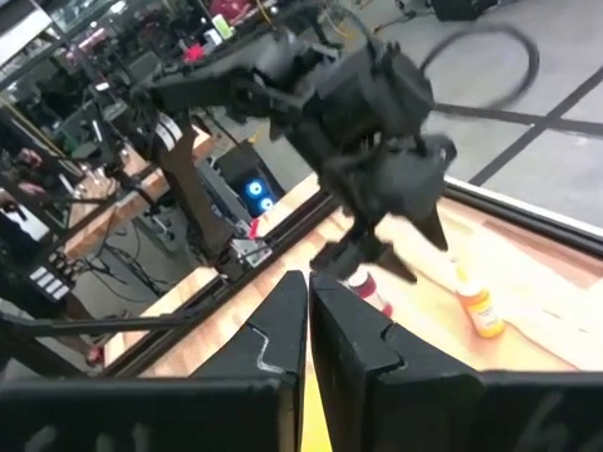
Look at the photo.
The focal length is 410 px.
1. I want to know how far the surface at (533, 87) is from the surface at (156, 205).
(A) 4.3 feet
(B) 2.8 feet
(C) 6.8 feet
C
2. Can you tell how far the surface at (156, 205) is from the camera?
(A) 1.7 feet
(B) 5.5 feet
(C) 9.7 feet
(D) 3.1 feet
B
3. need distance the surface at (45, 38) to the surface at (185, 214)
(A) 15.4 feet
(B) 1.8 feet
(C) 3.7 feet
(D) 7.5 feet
A
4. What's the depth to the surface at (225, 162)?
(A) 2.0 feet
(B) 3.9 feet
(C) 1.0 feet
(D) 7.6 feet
D
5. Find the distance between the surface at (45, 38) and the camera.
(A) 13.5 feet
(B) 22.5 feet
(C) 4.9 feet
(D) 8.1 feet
A
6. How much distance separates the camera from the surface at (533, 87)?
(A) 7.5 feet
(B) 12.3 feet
A
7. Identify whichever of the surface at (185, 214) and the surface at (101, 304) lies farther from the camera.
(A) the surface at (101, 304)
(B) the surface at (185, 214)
A
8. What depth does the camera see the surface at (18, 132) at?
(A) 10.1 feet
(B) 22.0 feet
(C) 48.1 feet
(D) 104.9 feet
A
